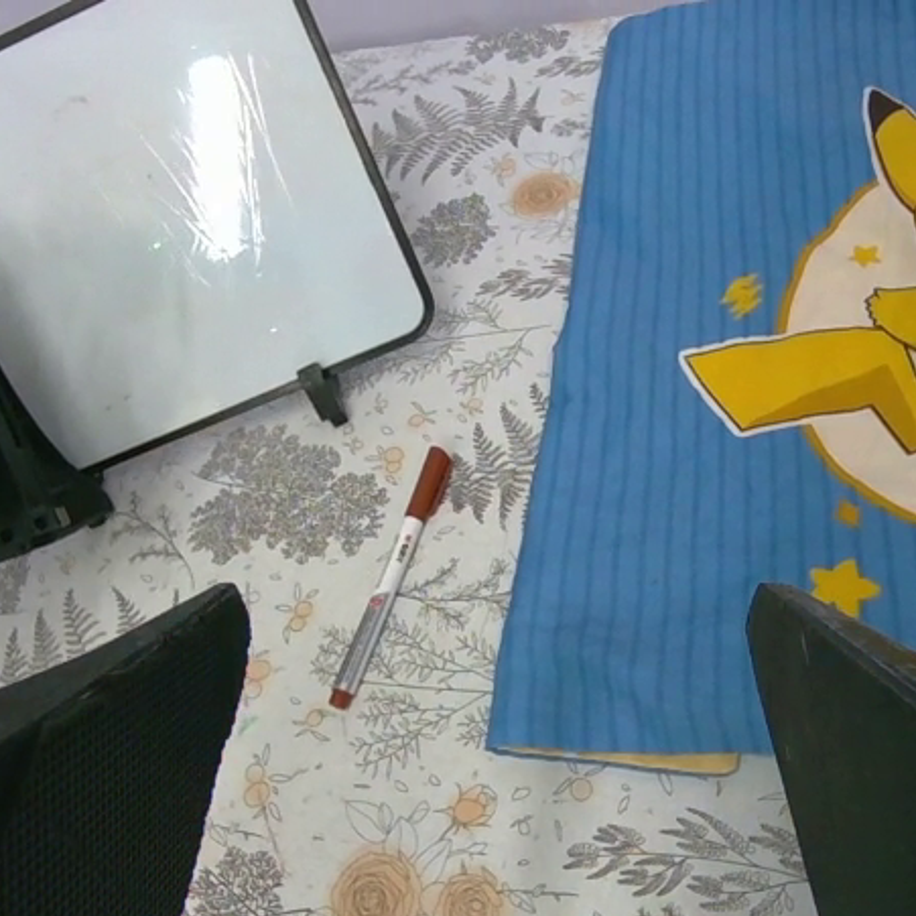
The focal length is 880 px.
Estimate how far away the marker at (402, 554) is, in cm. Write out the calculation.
Actual size ≈ 13.7 cm
Edge pixels: (340, 707), (444, 453)
Size in pixels = √((444 − 340)² + (707 − 453)²) = 274 px
Distance from the camera = focal length × actual size / size in pixels = 880 × 13.7 / 274 = 44.0 cm
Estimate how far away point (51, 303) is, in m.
0.485
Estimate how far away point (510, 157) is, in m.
0.578
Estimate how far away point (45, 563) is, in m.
0.511
